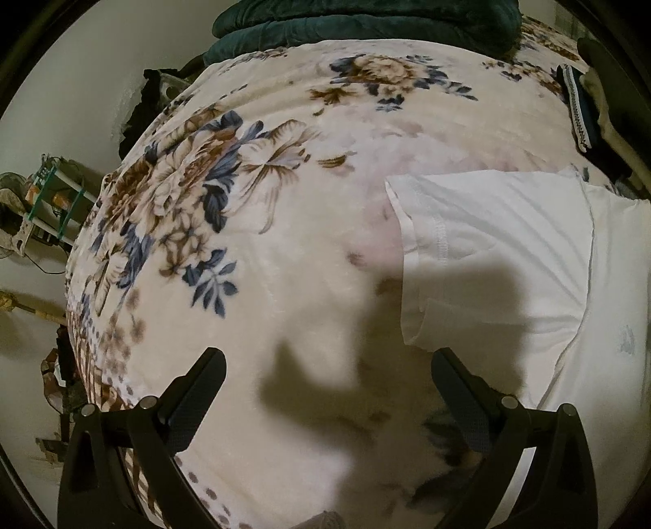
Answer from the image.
What is the true 3D distance from pixel column 296, row 127 to pixel column 282, row 336? A rough figure will do. Tell me briefly.
About 209 mm apart.
What's the depth of pixel column 274, row 210 in this frame? A rough figure will do. Tell me briefly.
195 mm or so.
Tell me which of pixel column 118, row 291 and the small white T-shirt at column 508, row 252 is more distant from the lens. Tell me briefly.
Pixel column 118, row 291 is more distant.
